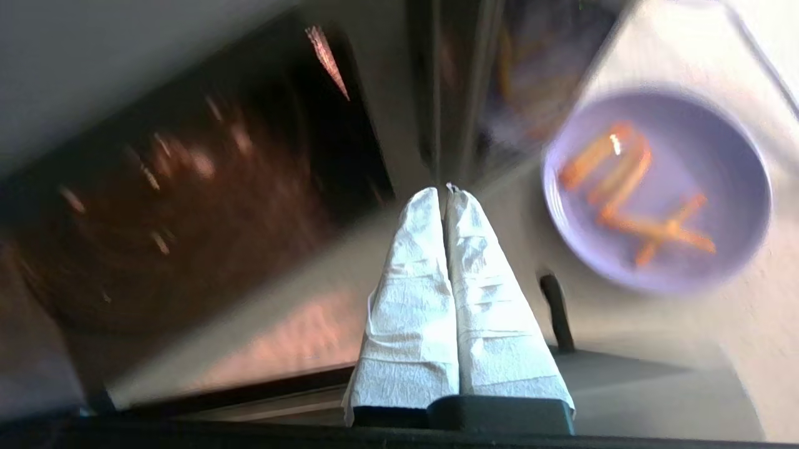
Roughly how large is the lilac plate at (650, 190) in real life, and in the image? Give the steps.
True span ≈ 20.0 cm
Endpoints: (546, 199), (769, 182)
Apparent span = √((769 - 546)² + (199 - 182)²) = 224 px
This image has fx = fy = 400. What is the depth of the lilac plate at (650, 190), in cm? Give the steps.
Distance from the camera = focal length × true span / apparent span = 400 × 20.0 / 224 = 35.7 cm
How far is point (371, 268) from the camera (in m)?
0.356
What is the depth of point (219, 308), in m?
0.358
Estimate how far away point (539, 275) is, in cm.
37.1
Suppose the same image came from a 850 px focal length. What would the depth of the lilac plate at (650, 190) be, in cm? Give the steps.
Distance from the camera = focal length × true span / apparent span = 850 × 20.0 / 224 = 75.9 cm
